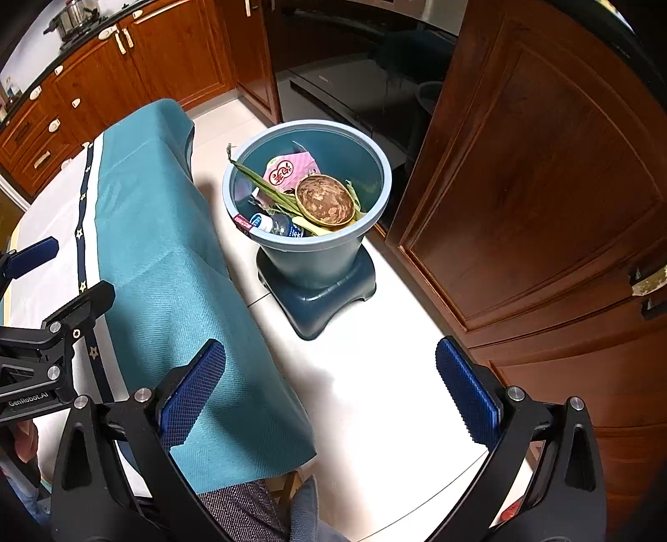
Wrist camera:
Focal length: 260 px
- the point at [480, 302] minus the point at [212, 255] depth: 18 centimeters.
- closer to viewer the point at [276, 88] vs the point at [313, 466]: The point at [313, 466].
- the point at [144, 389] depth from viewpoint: 6 centimeters.
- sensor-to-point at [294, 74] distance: 54 centimeters.
